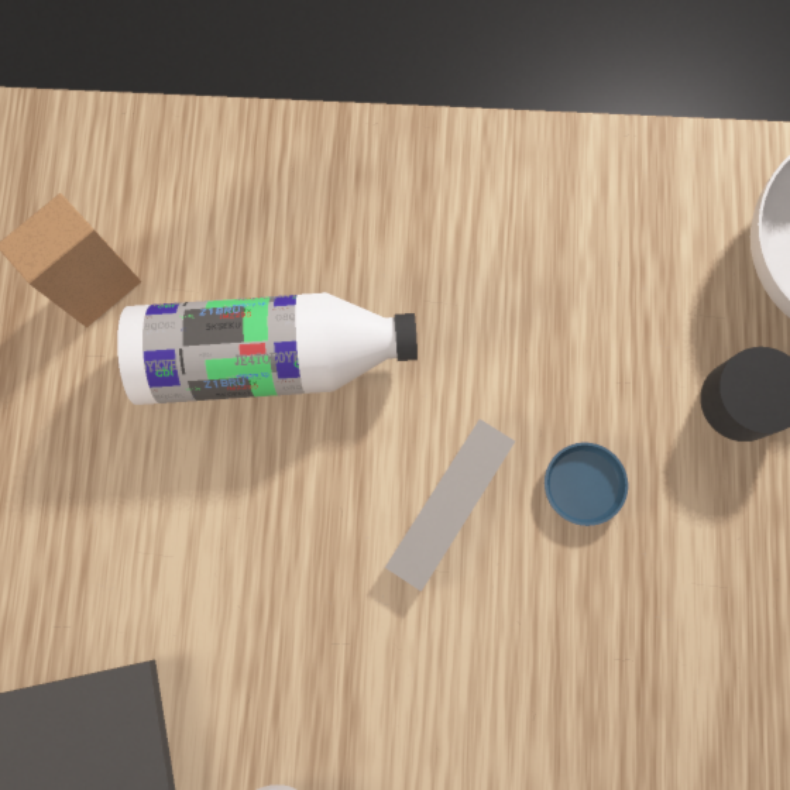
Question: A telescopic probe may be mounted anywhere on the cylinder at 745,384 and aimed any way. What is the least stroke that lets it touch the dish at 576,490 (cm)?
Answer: Around 6.6 cm.

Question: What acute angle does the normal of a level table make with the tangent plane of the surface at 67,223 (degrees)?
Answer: Around 90°.

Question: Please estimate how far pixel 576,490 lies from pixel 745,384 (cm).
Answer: Around 12.3 cm.

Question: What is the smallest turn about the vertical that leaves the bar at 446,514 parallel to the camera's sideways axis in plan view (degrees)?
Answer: Around 57°.

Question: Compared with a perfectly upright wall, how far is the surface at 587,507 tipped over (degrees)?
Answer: Around 90°.

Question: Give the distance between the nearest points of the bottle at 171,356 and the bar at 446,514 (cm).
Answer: Around 5.5 cm.

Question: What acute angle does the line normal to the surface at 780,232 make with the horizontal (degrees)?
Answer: Around 89°.

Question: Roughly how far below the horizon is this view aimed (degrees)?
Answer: Around 79°.

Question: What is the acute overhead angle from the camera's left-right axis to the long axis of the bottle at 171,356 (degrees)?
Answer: Around 4°.

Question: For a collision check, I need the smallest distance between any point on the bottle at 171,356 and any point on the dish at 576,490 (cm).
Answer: Around 10.7 cm.

